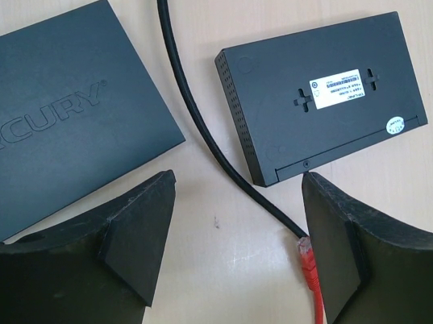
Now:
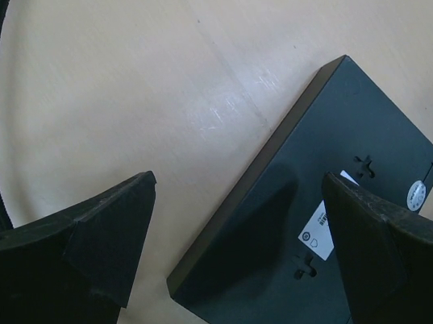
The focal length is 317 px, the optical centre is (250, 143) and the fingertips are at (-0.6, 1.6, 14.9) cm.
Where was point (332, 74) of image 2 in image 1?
[378, 15]
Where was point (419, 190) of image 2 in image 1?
[399, 124]
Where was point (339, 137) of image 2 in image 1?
[364, 50]
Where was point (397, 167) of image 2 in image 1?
[391, 98]
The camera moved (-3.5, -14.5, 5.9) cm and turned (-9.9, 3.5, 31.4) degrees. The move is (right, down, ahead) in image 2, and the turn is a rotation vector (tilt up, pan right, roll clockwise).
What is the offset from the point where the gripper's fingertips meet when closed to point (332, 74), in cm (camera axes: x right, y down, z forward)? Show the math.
In image 1: (378, 15)
Lens distortion: small
Corrected for the turn = (378, 15) rotated by (9.9, -3.5, -31.4) degrees = (261, -98)
Parallax in y = -98 - 74 = -172 px
Pixels from centre = -98 - 143 = -241 px
Depth = (focal length × move down - pixels from centre × move ahead) / parallax = (317 × (-14.5) - (-241) × 5.9) / (-172) = (-4596.5 - (-1421.9)) / (-172) = -3174.6 / (-172) = 18.5 cm
Right of the camera = (x - centre x) × depth / focal length = (332 - 250) × 18.5 / 317 = 4.8 cm
Down from the camera = (y - centre y) × depth / focal length = (74 - 143) × 18.5 / 317 = -4.0 cm
Offset = (right, down, depth) - fingertips = (4.8, -4.0, 18.5) - (-0.6, 1.6, 14.9) = (5.4, -5.6, 3.6) cm
Between the fingers? no
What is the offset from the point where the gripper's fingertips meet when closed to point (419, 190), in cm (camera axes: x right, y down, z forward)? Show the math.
In image 1: (399, 124)
Lens distortion: small
Corrected for the turn = (399, 124) rotated by (9.9, -3.5, -31.4) degrees = (336, -1)
Parallax in y = -1 - 190 = -191 px
Pixels from centre = -1 - 143 = -144 px
Depth = (focal length × move down - pixels from centre × move ahead) / parallax = (317 × (-14.5) - (-144) × 5.9) / (-191) = (-4596.5 - (-849.6)) / (-191) = -3746.9 / (-191) = 19.6 cm
Right of the camera ≈ 10.6 cm
Down from the camera ≈ 3.0 cm
Offset = (right, down, depth) - fingertips = (10.6, 3.0, 19.6) - (-0.6, 1.6, 14.9) = (11.2, 1.4, 4.7) cm
Between the fingers? no
